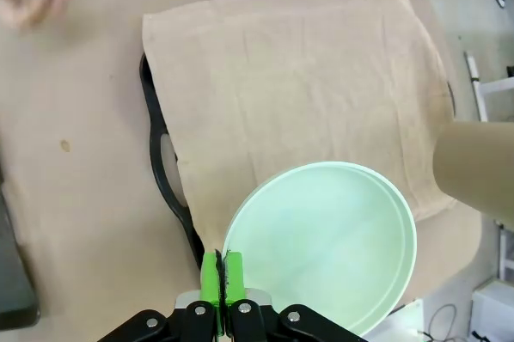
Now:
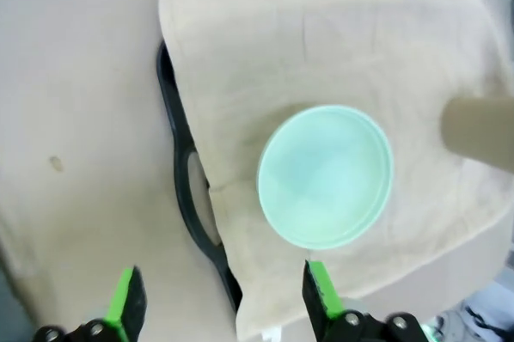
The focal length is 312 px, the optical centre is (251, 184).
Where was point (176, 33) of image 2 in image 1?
[153, 49]
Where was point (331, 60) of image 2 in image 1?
[268, 64]
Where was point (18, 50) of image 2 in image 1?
[42, 63]
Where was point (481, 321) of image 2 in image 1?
out of view
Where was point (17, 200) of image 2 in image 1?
[31, 175]
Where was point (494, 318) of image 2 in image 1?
[501, 338]
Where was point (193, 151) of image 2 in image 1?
[166, 133]
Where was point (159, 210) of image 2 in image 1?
[140, 181]
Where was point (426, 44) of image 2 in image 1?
[353, 47]
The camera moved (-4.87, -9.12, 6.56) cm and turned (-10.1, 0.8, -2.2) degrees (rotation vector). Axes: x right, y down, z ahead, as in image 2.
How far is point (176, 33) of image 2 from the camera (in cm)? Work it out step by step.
Same point in image 1: (153, 49)
Lens distortion: too large to triangulate
Estimated depth ≈ 21.1 cm
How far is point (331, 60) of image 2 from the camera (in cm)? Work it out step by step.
Same point in image 1: (268, 64)
Lens distortion: too large to triangulate
Estimated depth ≈ 25.8 cm
